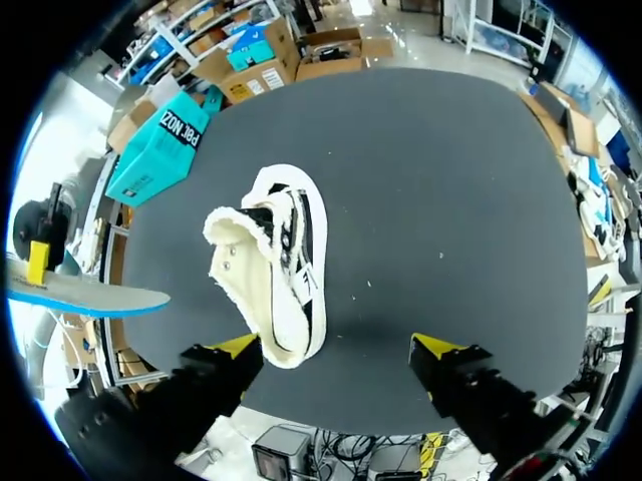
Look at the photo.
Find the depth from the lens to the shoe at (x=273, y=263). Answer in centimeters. 17
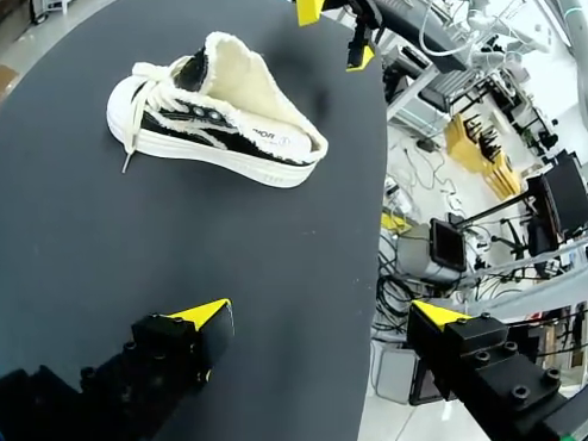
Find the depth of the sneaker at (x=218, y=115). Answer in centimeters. 19
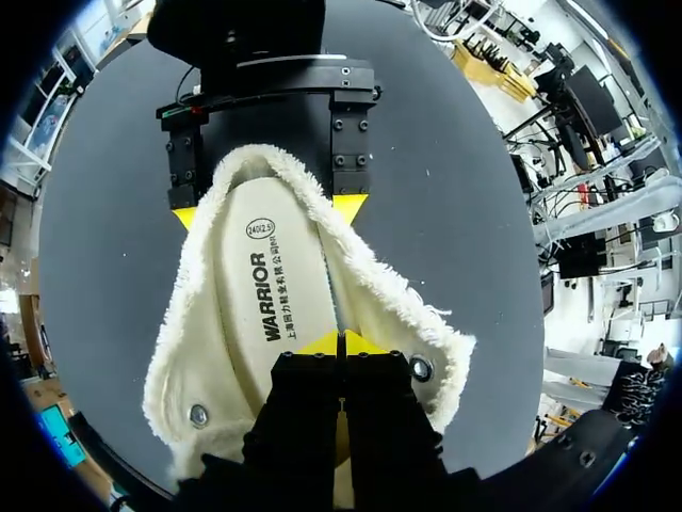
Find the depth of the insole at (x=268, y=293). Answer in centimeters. 12
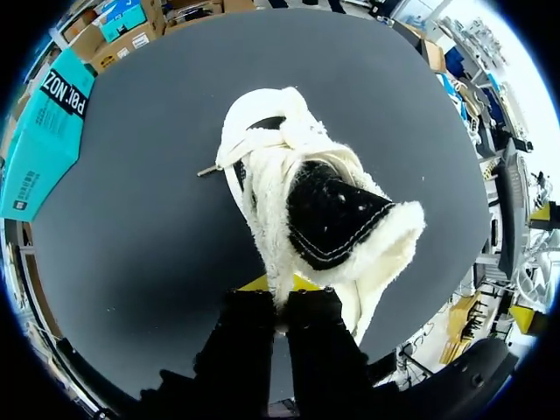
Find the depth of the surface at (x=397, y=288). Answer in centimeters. 19
